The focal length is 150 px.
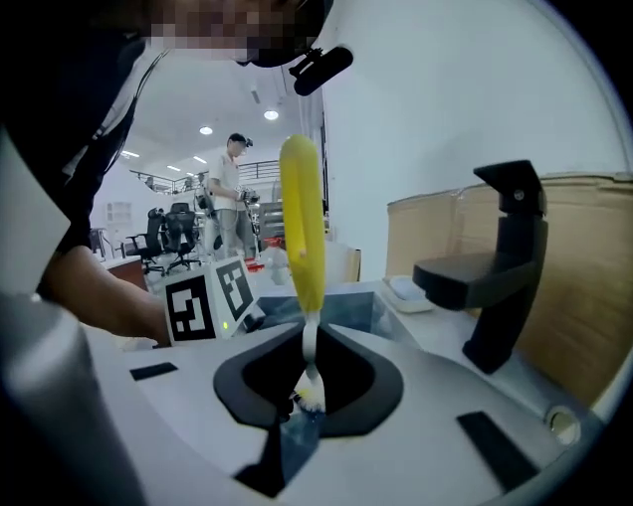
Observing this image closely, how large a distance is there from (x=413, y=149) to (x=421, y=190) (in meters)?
0.132

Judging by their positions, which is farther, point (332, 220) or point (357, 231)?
point (332, 220)

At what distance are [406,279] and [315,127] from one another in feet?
20.895

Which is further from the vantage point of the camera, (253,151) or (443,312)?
(253,151)

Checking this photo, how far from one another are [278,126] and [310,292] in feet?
22.689

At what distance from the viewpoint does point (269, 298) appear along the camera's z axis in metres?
0.292

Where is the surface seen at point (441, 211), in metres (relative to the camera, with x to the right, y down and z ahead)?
(0.262, -0.087, 0.256)

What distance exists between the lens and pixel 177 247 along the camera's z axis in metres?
1.858

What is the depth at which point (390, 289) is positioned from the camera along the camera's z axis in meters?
0.268

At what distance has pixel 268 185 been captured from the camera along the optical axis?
19.073 feet

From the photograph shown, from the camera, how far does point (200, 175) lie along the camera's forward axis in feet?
15.714

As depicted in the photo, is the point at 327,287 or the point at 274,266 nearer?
the point at 327,287

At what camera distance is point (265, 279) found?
893 mm

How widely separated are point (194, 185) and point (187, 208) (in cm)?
452.5

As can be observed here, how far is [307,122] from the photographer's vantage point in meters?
4.434

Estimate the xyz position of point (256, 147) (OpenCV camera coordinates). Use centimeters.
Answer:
(-251.2, -441.5, 524.8)

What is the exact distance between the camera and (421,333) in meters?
0.163

